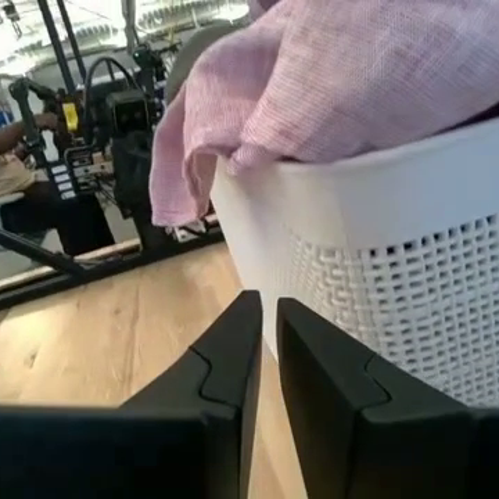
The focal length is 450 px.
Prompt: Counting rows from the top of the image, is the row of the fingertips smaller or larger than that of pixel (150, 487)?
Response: The row number is smaller for the fingertips.

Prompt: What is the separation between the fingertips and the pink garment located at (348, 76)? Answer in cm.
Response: The pink garment located at (348, 76) is 6.2 cm away.

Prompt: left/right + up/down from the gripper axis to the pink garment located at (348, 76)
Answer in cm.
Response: Aligning the claw with the pink garment located at (348, 76) in gripper coordinates takes 1.9 cm to the right and 5.7 cm up.

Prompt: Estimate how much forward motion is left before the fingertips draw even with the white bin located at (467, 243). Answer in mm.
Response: Around 22 mm forward.

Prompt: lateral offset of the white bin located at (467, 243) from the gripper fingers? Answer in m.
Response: Should be 0.058 m to the right.

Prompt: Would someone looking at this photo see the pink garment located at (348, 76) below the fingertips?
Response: No.

